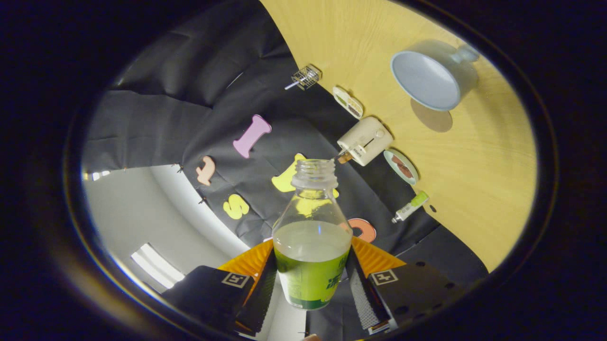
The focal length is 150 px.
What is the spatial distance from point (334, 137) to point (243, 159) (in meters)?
0.516

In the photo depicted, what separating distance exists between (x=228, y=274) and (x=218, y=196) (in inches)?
41.76

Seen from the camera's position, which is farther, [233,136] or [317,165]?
[233,136]

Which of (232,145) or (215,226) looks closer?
(232,145)

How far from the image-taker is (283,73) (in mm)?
669

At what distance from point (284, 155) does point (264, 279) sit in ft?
2.321

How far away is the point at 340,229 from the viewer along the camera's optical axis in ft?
0.304

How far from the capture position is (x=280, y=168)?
774 millimetres

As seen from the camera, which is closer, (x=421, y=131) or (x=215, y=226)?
(x=421, y=131)

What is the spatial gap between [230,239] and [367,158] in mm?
1359

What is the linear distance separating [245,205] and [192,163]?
0.624 metres

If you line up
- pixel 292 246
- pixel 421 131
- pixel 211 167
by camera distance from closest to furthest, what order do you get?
pixel 292 246 → pixel 421 131 → pixel 211 167

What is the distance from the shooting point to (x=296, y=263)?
3.29 inches

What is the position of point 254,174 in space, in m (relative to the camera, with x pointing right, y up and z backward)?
(-0.294, -0.009, -0.805)

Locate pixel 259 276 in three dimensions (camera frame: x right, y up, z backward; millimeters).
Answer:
(-29, -70, -66)

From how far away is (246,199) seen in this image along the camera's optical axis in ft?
2.822

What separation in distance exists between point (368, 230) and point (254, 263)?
82.1 centimetres

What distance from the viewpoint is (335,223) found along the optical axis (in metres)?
0.093

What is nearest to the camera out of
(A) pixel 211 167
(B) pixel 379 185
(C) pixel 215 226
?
(B) pixel 379 185

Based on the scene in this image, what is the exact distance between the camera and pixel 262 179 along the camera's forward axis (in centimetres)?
80.5

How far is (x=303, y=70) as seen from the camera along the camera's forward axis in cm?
44.3

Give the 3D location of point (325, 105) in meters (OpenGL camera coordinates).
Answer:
(0.084, 0.372, -0.662)

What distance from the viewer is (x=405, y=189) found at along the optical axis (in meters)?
0.671
